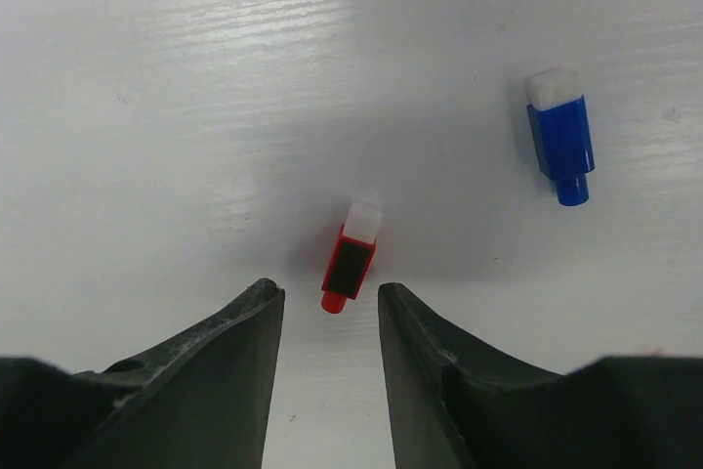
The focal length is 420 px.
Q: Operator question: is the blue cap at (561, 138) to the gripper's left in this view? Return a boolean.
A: false
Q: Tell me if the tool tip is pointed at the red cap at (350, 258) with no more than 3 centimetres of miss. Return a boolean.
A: true
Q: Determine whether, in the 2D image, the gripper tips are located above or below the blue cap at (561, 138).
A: below
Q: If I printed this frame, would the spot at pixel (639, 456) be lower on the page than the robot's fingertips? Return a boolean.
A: true
